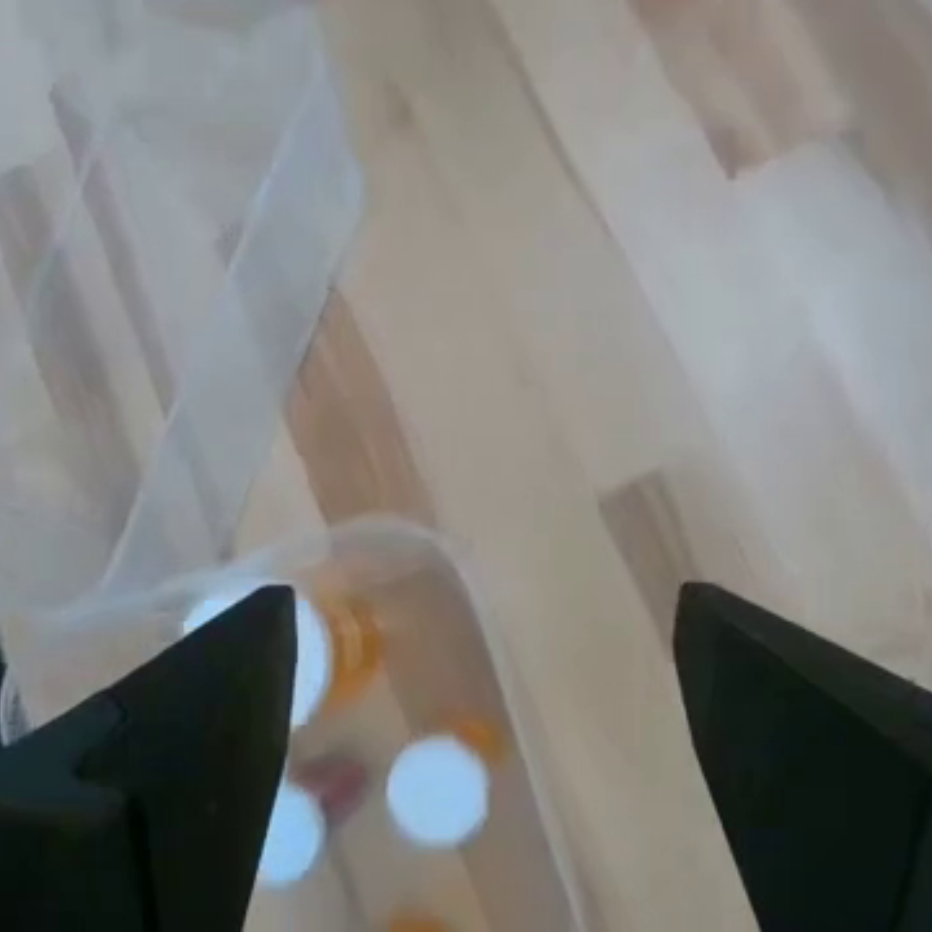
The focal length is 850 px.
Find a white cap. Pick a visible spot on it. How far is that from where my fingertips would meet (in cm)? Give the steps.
Where the fingertips would meet: pixel (487, 614), depth ≈ 10.9 cm
White cap: pixel (438, 775), depth ≈ 22.3 cm
Forward = object depth - fingertip depth = 22.3 - 10.9 = 11.4 cm
Right of the fingertips ≈ -0.2 cm
Down from the fingertips ≈ 6.2 cm
Total distance = √(forward² + right² + down²) = √(11.4² + (-0.2)² + 6.2²) = 13.0 cm
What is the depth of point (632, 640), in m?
0.277
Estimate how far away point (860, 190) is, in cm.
27.2
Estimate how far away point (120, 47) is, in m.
0.348
